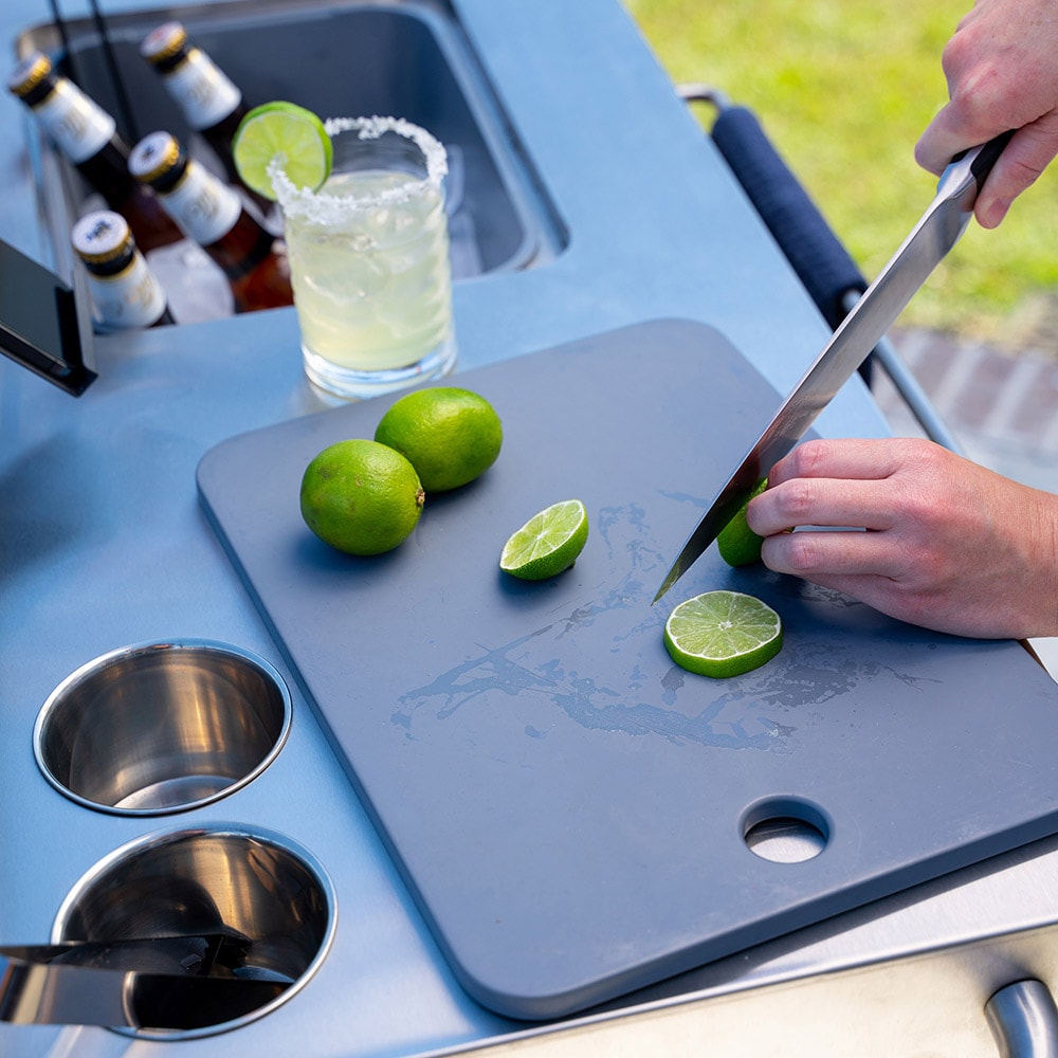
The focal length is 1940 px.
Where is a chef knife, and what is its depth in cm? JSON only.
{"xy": [851, 343], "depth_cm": 75.4}
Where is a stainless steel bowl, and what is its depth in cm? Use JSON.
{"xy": [211, 905], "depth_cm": 70.3}
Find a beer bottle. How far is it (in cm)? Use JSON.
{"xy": [92, 147], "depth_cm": 94.8}
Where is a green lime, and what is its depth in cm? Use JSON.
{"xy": [443, 435], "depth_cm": 77.5}
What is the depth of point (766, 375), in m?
0.872
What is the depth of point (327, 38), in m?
1.130
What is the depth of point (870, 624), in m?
0.740
